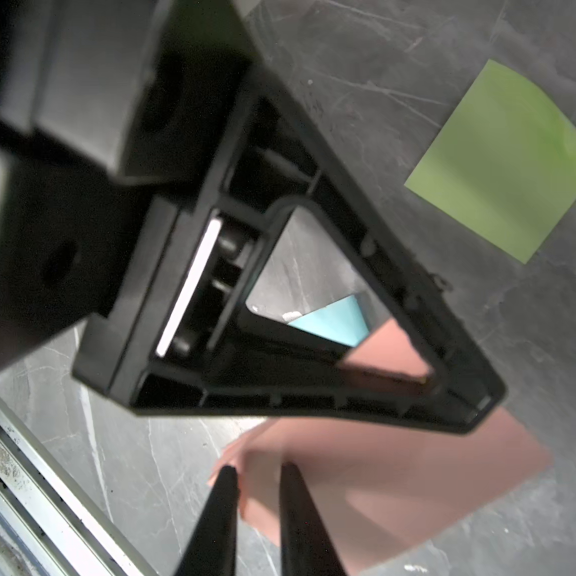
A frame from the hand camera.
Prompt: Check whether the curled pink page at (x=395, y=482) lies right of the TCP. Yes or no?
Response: Yes.

